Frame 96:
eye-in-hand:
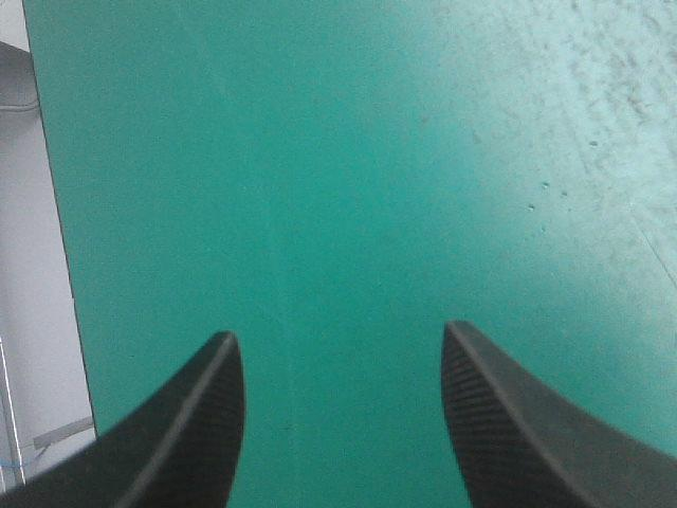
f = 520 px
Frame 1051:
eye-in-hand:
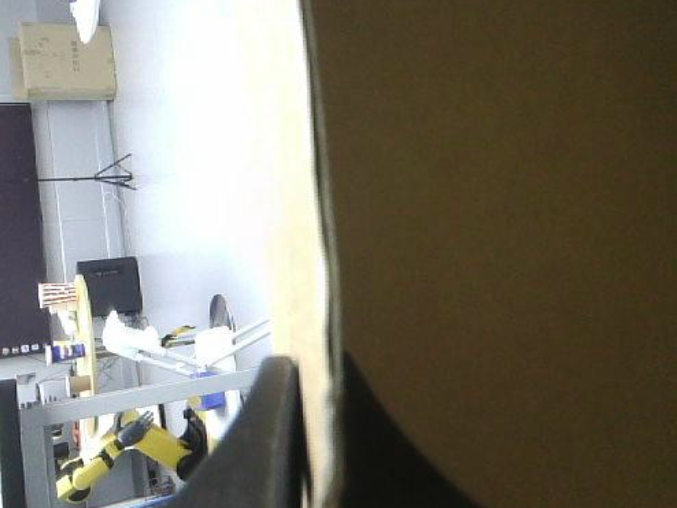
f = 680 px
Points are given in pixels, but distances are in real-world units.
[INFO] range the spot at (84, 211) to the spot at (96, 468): 273.2 cm.
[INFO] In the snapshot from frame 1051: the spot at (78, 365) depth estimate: 311.4 cm.
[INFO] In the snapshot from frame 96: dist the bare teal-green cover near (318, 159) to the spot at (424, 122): 7.0 cm.
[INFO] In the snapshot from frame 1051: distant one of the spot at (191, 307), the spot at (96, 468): The spot at (191, 307).
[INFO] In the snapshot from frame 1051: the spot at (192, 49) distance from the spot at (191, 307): 145.9 cm.
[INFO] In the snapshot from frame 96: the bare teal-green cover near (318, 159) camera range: 32.9 cm.
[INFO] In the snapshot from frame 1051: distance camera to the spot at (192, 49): 352.5 cm.
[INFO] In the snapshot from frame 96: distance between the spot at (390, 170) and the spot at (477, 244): 6.6 cm.
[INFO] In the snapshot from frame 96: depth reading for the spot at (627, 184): 25.3 cm.
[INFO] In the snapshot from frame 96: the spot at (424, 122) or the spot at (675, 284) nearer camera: The spot at (675, 284).
